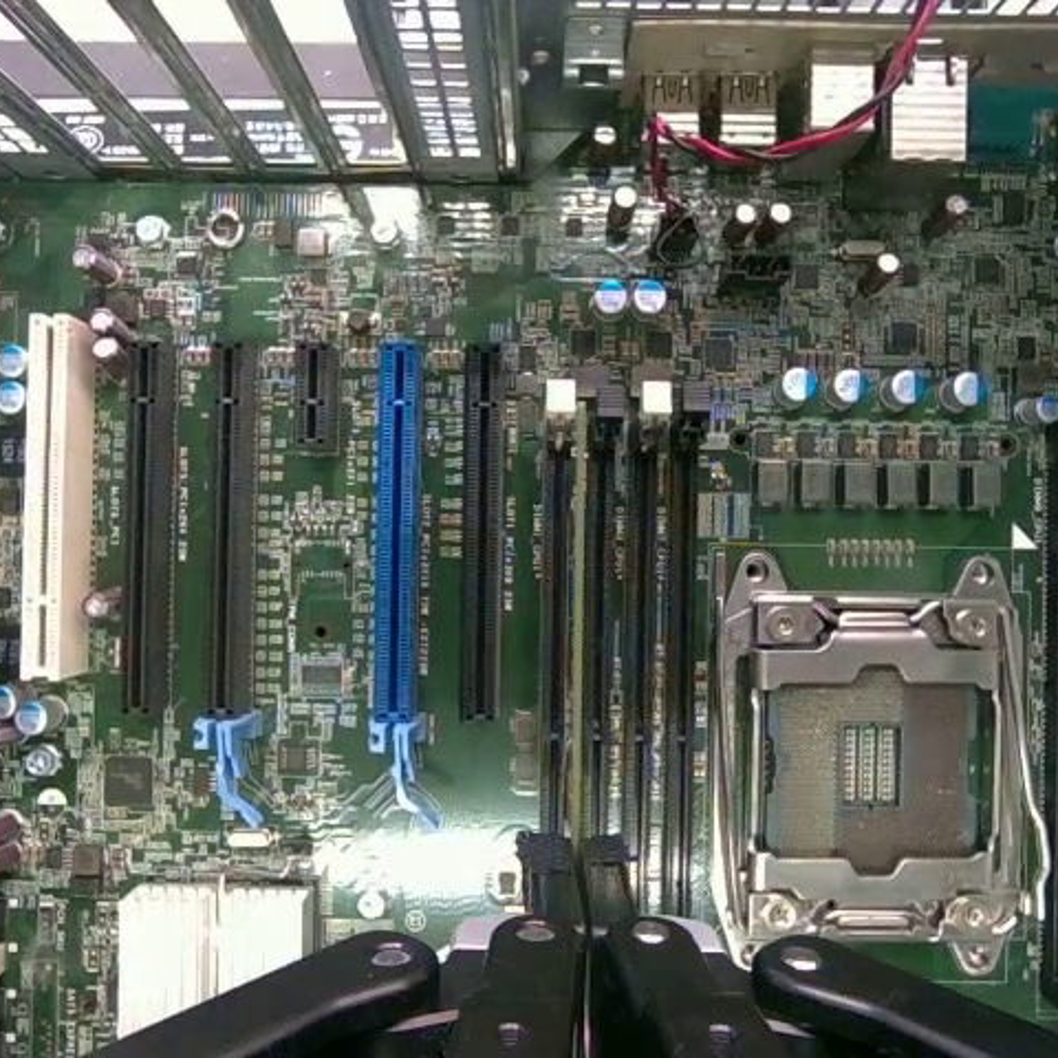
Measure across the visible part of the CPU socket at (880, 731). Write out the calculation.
Actual size ≈ 8.3 cm
Opposite edges: (876, 940), (883, 596)
Apparent size = √((883 − 876)² + (940 − 596)²) = 344 px
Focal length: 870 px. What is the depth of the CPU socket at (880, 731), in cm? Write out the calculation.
Depth = focal length × actual size / apparent size = 870 × 8.3 / 344 = 21.0 cm
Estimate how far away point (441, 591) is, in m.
0.215
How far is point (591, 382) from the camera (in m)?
0.211
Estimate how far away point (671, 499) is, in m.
0.214
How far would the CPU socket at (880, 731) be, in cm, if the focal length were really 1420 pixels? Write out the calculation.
Depth = focal length × actual size / apparent size = 1420 × 8.3 / 344 = 34.3 cm
